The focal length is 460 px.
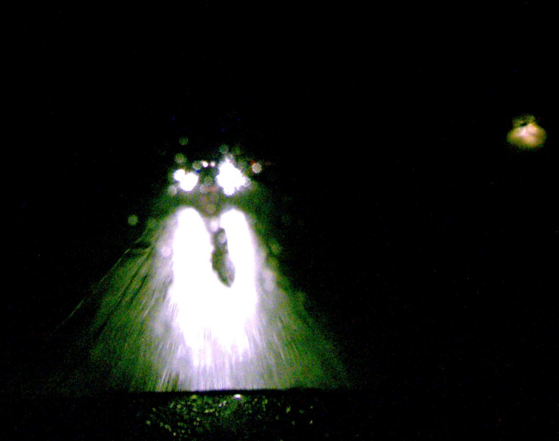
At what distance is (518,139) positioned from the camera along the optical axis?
74.1m

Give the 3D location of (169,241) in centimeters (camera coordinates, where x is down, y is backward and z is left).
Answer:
(45, -927, 227)

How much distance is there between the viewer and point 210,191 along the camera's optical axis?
15.5 meters

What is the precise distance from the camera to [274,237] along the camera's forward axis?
978 centimetres

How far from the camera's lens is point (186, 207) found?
15.3 metres

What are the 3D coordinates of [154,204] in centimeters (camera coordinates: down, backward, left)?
(-51, -1625, 453)

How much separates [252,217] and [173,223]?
2.21 m

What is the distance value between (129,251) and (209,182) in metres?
8.53

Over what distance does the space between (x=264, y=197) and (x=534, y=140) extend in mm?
69001

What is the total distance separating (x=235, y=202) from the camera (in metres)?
17.0

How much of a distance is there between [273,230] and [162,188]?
1522 cm

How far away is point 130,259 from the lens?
7.70 meters

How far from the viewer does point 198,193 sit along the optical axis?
15.6 metres

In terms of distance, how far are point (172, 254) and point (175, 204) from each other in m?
8.46

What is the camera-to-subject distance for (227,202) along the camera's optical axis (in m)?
16.9

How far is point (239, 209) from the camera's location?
579 inches

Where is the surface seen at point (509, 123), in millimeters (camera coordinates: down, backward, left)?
(-14917, -73683, -34240)
